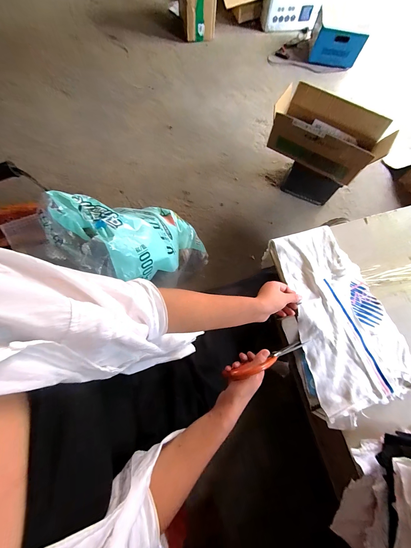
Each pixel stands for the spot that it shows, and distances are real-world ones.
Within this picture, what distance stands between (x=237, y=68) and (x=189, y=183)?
31.42 inches

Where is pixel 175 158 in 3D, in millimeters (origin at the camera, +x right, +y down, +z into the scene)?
(-156, -607, 1183)

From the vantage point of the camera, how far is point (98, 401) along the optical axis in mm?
394

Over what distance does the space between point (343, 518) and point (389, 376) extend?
277mm

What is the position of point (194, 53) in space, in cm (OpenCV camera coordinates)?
(-6.6, -127.8, 130.8)

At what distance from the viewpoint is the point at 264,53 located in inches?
53.15

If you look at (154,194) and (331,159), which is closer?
(331,159)

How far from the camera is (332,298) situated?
0.521m

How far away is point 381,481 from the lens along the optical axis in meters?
0.394

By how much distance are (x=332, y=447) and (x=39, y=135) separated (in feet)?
6.672

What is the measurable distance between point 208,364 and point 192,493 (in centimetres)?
49.6

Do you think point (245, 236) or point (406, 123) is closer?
point (245, 236)

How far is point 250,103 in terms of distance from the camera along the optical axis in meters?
1.250

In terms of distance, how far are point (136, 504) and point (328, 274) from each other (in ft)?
1.753

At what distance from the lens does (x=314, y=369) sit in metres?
0.485

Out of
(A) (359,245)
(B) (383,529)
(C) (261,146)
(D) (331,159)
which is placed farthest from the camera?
(C) (261,146)

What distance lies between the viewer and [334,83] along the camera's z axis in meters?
1.273

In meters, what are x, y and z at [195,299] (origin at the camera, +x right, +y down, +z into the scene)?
(-0.018, 0.045, 0.410)

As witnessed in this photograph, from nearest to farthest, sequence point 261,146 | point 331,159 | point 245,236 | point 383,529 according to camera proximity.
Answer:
point 383,529
point 331,159
point 245,236
point 261,146

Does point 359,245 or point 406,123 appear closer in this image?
point 359,245

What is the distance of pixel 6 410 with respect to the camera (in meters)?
0.176

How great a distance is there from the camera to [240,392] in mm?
382

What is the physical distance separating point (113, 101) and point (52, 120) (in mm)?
363
